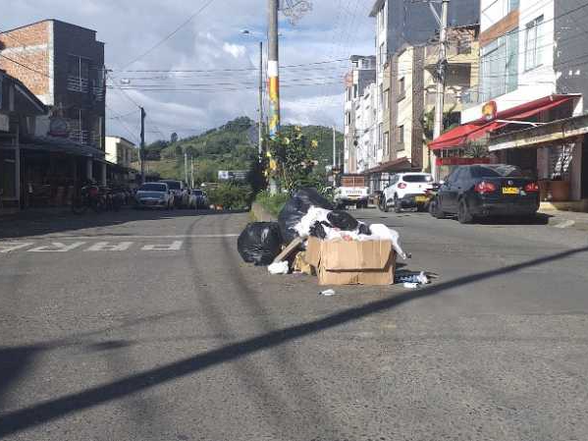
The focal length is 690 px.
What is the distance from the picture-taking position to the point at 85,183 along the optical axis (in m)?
31.5

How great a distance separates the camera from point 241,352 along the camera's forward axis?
5.52 meters

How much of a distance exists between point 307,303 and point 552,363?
113 inches

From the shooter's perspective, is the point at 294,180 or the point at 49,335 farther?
the point at 294,180

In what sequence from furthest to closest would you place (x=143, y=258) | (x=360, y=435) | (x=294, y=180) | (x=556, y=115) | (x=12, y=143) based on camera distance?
(x=12, y=143) > (x=556, y=115) > (x=294, y=180) > (x=143, y=258) > (x=360, y=435)

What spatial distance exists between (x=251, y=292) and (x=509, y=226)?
37.5ft

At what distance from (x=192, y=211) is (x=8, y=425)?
28.5m

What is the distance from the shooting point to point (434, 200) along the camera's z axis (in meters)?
22.4

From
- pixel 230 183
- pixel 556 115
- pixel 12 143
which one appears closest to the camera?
pixel 556 115

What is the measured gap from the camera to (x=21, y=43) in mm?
43594

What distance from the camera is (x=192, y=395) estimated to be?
4486 millimetres

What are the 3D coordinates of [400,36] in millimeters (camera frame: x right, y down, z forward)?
(8799, -15096, 56501)

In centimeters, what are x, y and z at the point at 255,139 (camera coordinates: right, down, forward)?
(-170, -357, 3042)

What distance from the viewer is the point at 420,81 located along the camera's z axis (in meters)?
47.7

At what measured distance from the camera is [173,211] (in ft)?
106

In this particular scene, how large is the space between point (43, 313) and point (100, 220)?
15.3 metres

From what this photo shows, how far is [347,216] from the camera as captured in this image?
30.0ft

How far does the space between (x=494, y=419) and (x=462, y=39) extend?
135 ft

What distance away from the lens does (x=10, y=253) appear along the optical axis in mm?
12014

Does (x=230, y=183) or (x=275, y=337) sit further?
(x=230, y=183)

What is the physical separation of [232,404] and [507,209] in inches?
574

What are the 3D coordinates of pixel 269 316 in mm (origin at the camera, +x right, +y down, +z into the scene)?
(-244, 958, 6835)

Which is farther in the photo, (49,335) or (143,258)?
(143,258)
